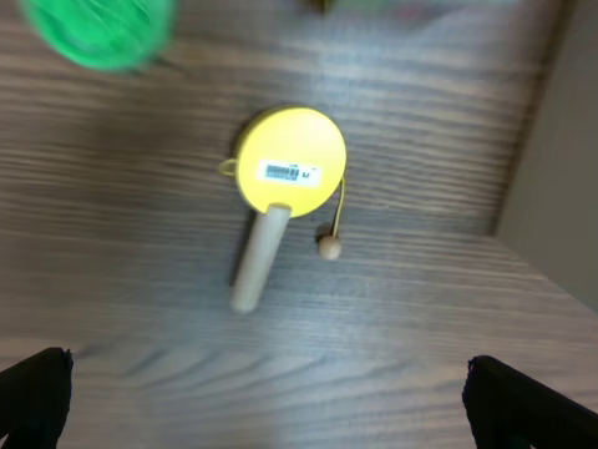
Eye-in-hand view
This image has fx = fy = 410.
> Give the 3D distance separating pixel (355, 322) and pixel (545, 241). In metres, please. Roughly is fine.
0.10
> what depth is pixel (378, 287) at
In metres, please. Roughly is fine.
0.22
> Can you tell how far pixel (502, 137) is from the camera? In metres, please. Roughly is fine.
0.20
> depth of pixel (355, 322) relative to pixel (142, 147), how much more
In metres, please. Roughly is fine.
0.04
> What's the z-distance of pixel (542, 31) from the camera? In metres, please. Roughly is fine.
0.18
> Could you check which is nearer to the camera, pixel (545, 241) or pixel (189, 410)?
pixel (545, 241)
